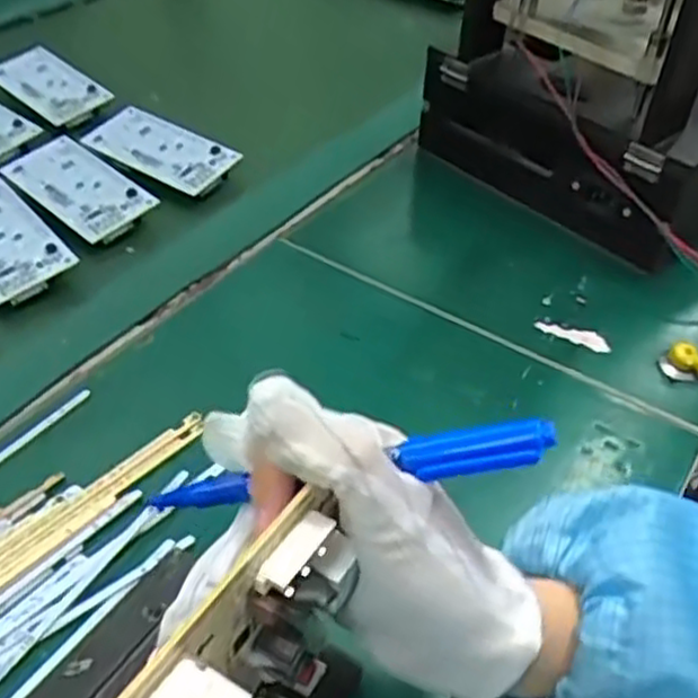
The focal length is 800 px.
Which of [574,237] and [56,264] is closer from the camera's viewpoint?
[56,264]

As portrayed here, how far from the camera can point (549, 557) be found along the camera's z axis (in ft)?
0.95

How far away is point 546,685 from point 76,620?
0.19m

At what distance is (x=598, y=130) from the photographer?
1.624 ft

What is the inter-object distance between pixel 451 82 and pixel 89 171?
0.25m

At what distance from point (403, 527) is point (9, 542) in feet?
0.68

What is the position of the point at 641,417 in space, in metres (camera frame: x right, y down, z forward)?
(0.162, 0.038, 0.440)

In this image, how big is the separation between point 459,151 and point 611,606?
39.7 centimetres

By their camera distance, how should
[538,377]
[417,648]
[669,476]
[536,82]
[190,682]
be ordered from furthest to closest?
[536,82], [538,377], [669,476], [417,648], [190,682]

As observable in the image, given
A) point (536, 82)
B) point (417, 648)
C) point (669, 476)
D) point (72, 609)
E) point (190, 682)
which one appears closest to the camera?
point (190, 682)

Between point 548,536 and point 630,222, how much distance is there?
286 millimetres

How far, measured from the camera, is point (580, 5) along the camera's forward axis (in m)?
0.56

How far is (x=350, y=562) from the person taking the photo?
0.24 meters

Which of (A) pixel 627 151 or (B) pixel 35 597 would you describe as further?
(A) pixel 627 151

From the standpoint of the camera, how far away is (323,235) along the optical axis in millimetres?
614

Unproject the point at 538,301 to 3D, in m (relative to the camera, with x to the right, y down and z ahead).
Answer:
(0.122, -0.030, 0.517)

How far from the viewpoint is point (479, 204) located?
591mm

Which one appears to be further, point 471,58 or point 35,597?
point 471,58

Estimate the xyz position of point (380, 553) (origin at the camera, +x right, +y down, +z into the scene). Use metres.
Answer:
(0.009, 0.060, 0.232)

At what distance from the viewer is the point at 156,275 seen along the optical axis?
0.51 m

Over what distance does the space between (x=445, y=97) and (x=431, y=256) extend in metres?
0.11

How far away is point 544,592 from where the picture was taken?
276 mm

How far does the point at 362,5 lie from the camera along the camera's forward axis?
0.81 metres
